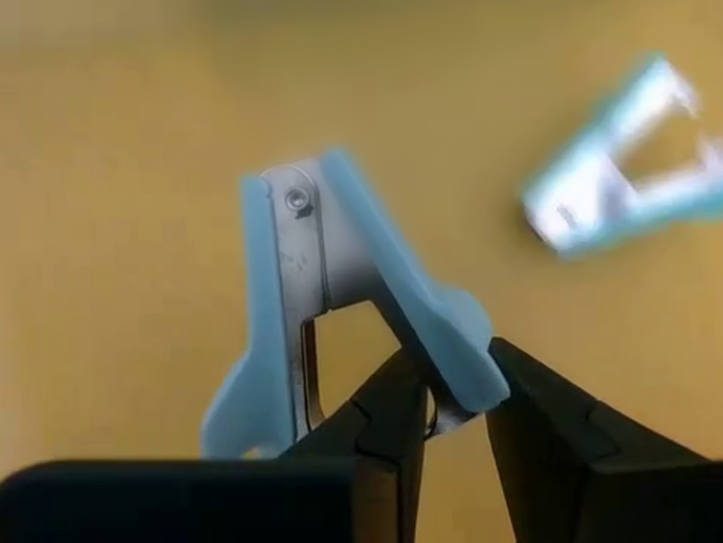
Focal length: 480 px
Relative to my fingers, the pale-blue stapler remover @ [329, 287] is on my left.
